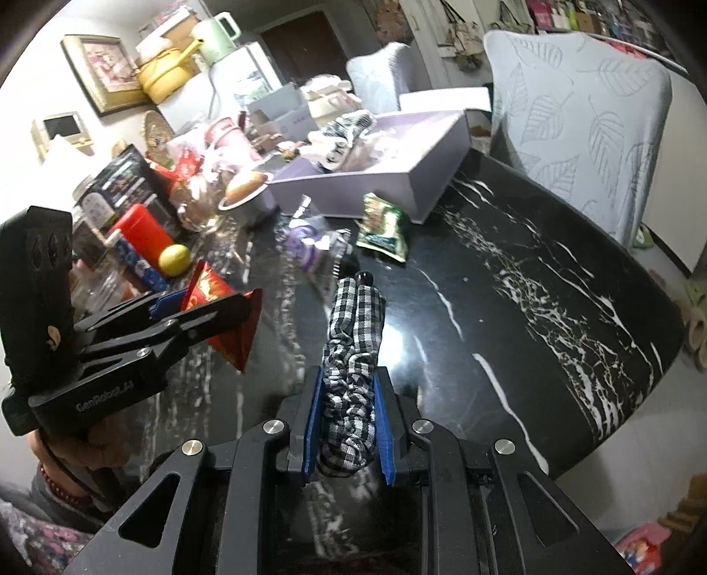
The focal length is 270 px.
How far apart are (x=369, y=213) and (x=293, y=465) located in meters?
0.212

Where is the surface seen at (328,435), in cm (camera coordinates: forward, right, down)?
(9.4, -0.8, 5.0)

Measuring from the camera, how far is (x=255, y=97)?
617 millimetres

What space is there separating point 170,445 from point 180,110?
1.232 m

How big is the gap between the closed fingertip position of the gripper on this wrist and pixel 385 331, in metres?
0.071

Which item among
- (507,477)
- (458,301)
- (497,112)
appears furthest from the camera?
(497,112)

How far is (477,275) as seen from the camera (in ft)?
0.629

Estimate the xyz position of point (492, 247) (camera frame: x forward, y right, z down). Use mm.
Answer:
(202, 120, -46)

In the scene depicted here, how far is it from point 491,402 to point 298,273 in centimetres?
21.3

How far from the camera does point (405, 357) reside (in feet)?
0.574

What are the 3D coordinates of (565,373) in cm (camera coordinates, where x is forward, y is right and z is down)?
(12.1, 13.1, 4.3)

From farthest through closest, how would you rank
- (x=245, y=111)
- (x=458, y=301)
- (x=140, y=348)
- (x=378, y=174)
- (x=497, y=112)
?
(x=245, y=111) > (x=497, y=112) > (x=378, y=174) > (x=458, y=301) > (x=140, y=348)

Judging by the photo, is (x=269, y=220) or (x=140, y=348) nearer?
(x=140, y=348)

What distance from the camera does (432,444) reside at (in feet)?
0.224

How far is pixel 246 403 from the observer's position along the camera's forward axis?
19.8cm

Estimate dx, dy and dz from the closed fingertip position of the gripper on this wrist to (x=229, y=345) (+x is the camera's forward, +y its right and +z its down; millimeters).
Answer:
(20, -72, -11)

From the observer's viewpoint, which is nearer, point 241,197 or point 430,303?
point 430,303

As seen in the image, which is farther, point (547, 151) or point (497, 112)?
point (497, 112)

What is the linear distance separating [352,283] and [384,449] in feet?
0.261

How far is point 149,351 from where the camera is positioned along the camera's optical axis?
0.089m

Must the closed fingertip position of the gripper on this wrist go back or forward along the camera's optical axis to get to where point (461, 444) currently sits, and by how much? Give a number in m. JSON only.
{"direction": "back", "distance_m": 0.060}

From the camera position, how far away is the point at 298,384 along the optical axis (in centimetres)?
19.2

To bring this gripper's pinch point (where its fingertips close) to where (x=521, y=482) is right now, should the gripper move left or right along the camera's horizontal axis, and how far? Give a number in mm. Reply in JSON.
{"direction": "right", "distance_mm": 45}

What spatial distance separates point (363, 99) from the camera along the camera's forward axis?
0.750 m

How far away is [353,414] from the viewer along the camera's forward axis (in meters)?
0.099

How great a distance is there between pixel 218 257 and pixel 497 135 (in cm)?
62.8

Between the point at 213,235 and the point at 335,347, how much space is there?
0.448 metres
